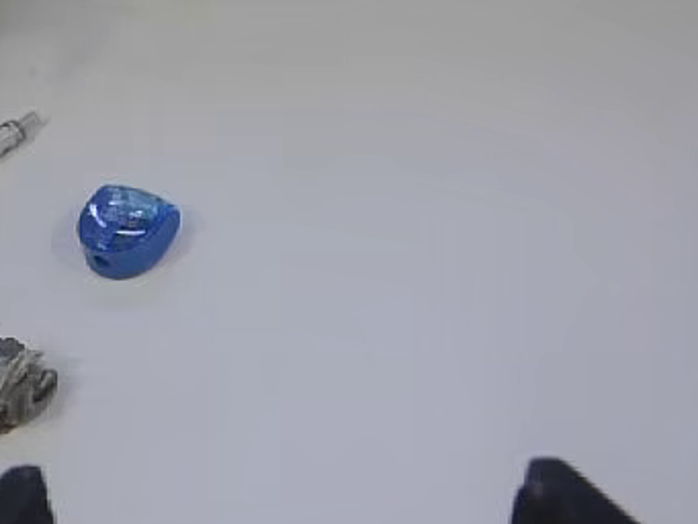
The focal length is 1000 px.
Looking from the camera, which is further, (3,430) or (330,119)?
(330,119)

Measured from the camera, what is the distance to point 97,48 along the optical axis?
50.8 centimetres

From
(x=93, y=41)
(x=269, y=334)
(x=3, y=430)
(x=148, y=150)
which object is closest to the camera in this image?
(x=3, y=430)

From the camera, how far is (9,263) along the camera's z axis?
0.42 metres

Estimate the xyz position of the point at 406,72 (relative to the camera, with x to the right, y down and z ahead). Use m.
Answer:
(0.028, -0.092, 0.493)

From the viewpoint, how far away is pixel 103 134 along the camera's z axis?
1.535 ft

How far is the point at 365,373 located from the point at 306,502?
0.06 metres

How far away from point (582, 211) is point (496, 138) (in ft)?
0.18

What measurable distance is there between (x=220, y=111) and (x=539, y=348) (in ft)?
0.63

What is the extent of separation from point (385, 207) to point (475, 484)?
134 millimetres

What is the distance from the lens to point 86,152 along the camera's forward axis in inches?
18.15

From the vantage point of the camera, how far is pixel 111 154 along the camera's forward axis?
0.46 meters

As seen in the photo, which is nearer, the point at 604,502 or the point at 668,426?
the point at 604,502

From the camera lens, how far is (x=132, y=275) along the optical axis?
0.41m

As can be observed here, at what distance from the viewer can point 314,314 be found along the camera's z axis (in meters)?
0.40

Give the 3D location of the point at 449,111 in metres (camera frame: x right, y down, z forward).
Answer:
(0.046, -0.070, 0.475)

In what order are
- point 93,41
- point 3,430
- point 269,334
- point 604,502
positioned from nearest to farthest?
point 604,502 → point 3,430 → point 269,334 → point 93,41

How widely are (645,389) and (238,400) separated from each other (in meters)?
0.15

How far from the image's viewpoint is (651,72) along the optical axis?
1.606 feet

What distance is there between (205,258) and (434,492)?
13.9cm

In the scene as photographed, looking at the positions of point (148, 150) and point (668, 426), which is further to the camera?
point (148, 150)

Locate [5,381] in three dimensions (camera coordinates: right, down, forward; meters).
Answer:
(-0.127, 0.044, 0.363)

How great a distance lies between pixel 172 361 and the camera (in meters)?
0.39
